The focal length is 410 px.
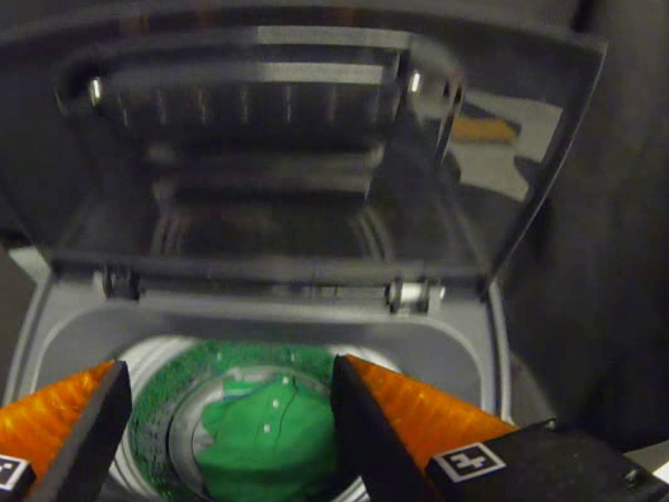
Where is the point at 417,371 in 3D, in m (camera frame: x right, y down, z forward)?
(0.080, 0.126, 0.354)

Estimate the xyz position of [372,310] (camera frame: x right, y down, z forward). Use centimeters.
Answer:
(3.2, 5.4, 32.2)

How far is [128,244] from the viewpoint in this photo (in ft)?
0.90

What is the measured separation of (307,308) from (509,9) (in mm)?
673

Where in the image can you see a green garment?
(265, 456)

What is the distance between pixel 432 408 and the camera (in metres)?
0.12

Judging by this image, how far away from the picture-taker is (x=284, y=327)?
32.1 centimetres

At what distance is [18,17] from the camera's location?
38.1cm

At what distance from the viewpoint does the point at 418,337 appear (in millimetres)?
327

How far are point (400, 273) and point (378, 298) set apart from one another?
3.0 cm

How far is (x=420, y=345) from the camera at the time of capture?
1.092 ft

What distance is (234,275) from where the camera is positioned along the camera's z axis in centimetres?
31.1

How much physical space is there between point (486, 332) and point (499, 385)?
2.16 inches

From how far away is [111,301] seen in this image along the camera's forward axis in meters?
0.30

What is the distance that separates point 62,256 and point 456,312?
331 millimetres
